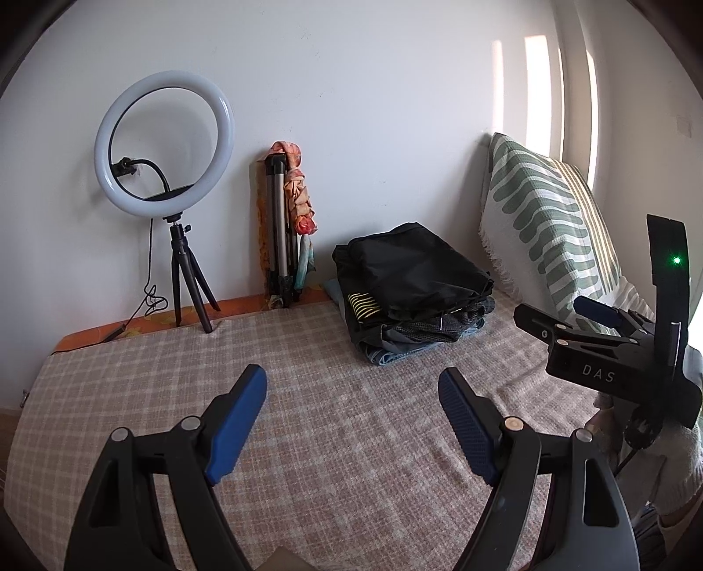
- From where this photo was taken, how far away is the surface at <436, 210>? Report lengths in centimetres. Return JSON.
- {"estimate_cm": 65.6}
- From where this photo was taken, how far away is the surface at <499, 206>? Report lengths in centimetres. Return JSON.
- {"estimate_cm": 59.2}
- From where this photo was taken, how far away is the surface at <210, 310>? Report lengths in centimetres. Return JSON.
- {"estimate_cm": 52.8}
